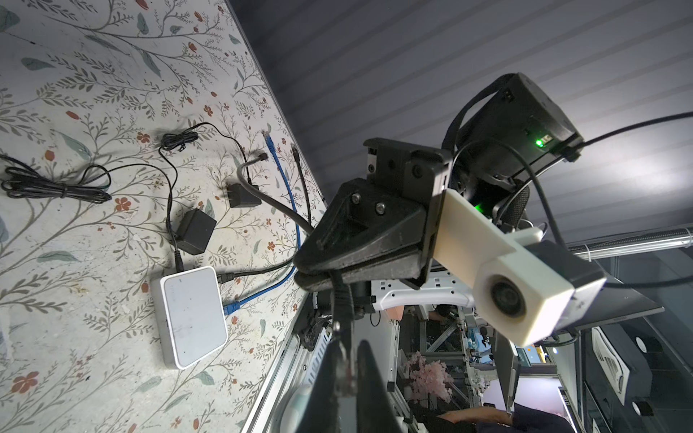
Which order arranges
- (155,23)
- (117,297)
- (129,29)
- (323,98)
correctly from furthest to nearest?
(323,98)
(155,23)
(129,29)
(117,297)

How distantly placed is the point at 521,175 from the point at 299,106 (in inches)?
23.78

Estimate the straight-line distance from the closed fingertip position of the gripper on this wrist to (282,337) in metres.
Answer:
0.410

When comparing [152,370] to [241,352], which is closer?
[152,370]

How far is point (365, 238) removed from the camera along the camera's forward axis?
135 millimetres

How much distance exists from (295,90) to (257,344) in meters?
0.575

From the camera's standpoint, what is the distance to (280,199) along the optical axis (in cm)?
53.6

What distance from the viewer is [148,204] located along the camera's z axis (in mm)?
305

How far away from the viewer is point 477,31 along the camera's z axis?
0.506m

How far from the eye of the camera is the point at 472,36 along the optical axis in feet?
1.676

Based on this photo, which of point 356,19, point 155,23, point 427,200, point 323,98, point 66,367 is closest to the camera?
point 427,200

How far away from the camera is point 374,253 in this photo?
0.139m

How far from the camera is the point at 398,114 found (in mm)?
620

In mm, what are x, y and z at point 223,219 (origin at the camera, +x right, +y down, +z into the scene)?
(-201, 5, 397)

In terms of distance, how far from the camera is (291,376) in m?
0.452

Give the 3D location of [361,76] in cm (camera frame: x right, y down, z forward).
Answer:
(3.7, -32.3, 59.9)

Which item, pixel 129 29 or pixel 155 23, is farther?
pixel 155 23

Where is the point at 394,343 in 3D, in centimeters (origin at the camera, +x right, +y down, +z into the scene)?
(19.1, 47.2, 96.7)

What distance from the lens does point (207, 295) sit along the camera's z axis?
12.75 inches

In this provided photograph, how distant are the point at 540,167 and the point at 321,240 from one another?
189 millimetres

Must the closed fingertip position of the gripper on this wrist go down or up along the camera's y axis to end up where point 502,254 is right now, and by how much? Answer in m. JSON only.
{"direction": "up", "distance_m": 0.033}

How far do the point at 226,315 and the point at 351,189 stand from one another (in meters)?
0.312

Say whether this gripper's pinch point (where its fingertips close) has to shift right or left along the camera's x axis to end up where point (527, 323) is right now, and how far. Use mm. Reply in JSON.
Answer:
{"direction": "right", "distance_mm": 81}

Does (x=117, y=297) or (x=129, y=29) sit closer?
(x=117, y=297)

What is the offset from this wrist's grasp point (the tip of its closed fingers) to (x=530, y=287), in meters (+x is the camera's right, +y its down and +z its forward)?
(0.080, -0.022, 0.011)

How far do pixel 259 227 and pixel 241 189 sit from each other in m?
0.082

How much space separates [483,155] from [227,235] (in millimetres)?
374
